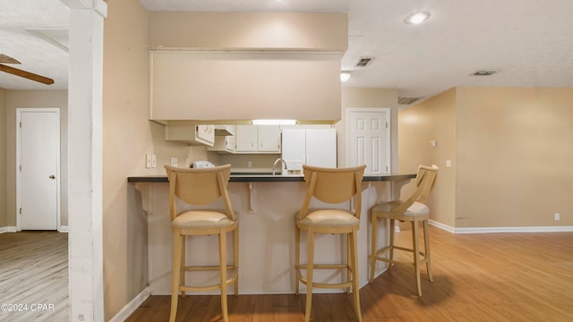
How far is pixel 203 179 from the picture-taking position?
5.71 feet

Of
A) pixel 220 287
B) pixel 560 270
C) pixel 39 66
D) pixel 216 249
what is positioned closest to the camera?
pixel 220 287

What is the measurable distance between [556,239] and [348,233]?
442 centimetres

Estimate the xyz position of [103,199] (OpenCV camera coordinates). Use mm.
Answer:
(-1167, 248, 1752)

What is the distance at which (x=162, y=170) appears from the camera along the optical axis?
266cm

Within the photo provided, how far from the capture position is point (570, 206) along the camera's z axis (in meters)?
4.70

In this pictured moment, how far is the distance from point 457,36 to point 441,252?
8.52 feet

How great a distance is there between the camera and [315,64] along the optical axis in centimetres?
259

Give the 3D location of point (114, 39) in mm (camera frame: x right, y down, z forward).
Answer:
(-1177, -828, 1877)

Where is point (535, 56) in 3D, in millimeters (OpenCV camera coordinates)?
(3126, -1307, 3445)

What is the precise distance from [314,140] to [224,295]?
3.39m

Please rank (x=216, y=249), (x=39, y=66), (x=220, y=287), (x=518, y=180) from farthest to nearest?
1. (x=518, y=180)
2. (x=39, y=66)
3. (x=216, y=249)
4. (x=220, y=287)

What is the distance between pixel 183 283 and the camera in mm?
2207

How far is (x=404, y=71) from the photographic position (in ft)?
12.9

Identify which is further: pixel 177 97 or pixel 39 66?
pixel 39 66

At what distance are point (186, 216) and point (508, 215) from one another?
5.31 metres

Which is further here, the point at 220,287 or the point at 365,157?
the point at 365,157

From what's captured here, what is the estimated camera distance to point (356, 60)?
356 cm

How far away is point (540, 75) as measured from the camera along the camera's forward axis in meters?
4.13

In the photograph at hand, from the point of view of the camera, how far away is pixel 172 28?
2.48m

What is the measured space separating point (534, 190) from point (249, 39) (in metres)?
5.31

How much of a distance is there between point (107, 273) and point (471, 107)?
5.45 m
